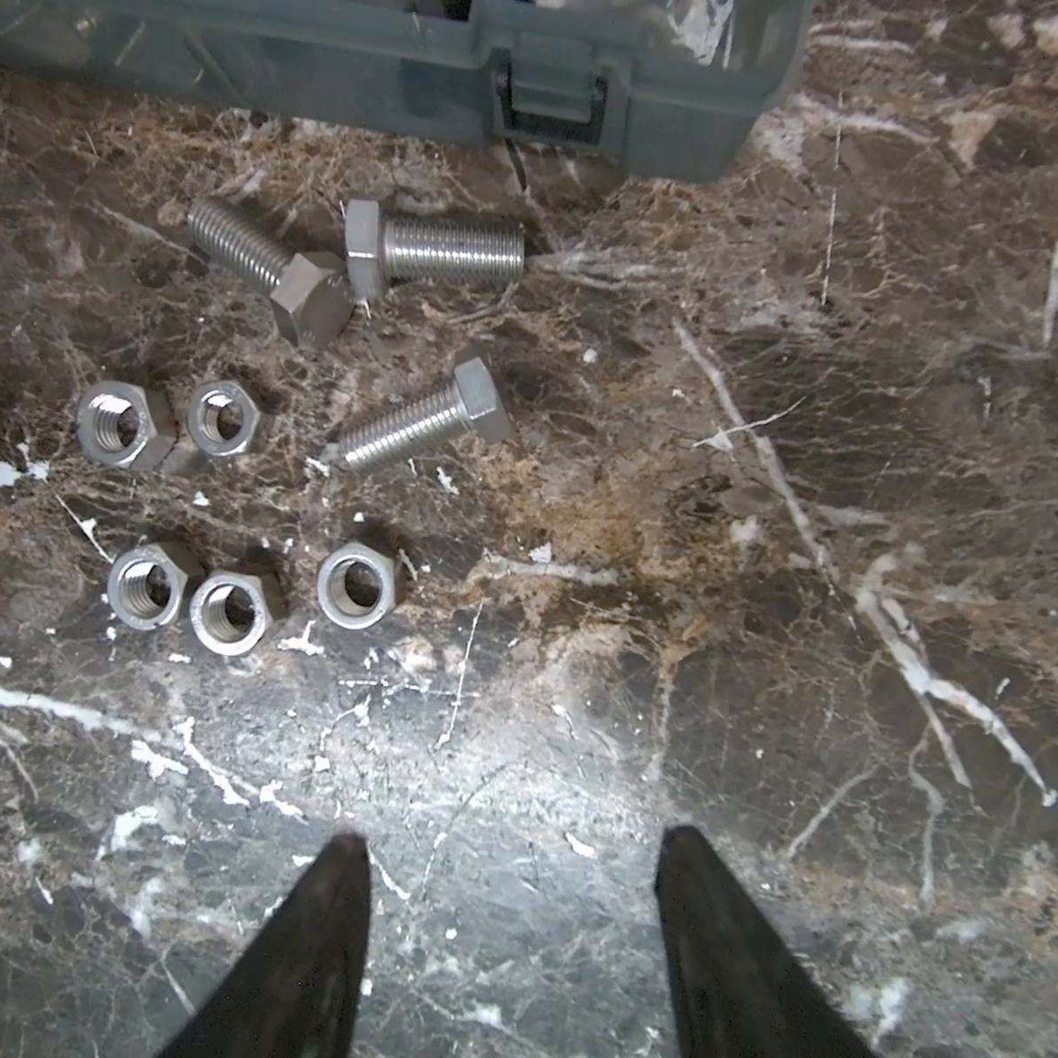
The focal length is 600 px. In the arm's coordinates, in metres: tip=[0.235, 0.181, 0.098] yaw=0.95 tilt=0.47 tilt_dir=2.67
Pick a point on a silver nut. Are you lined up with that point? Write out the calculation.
Silver nut: pixel (155, 578)
Where the gripper would land: (538, 699)
Error right in the picture ≈ -0.125 m
Error up in the picture ≈ 0.034 m
Picture right, in the arm's axes = (cos(yaw), sin(yaw)) = (cos(0.95), sin(0.95)) = (0.582, 0.813)
Picture up, in the arm's axes = (-sin(yaw), cos(yaw)) = (-0.813, 0.582)
Move = error right * picture right + error up * picture up = -0.125 * (0.582, 0.813) + 0.034 * (-0.813, 0.582) = (-0.100, -0.082) m
Goal = tip + move = (0.235, 0.181) + (-0.100, -0.082) = (0.135, 0.099) m
Length of the move = sqrt((-0.100)^2 + (-0.082)^2) = 0.129 m
Lined up (within 0.02 m)? 0.129 >= 0.02, so no
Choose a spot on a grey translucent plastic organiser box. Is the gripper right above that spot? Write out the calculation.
Grey translucent plastic organiser box: pixel (555, 75)
Where the gripper would land: (538, 699)
Error right in the picture ≈ 0.004 m
Error up in the picture ≈ 0.149 m
Picture right, in the arm's axes = (cos(yaw), sin(yaw)) = (cos(0.95), sin(0.95)) = (0.582, 0.813)
Picture up, in the arm's axes = (-sin(yaw), cos(yaw)) = (-0.813, 0.582)
Move = error right * picture right + error up * picture up = 0.004 * (0.582, 0.813) + 0.149 * (-0.813, 0.582) = (-0.119, 0.090) m
Goal = tip + move = (0.235, 0.181) + (-0.119, 0.090) = (0.116, 0.271) m
Length of the move = sqrt((-0.119)^2 + 0.090^2) = 0.149 m
Lined up (within 0.02 m)? 0.149 >= 0.02, so no
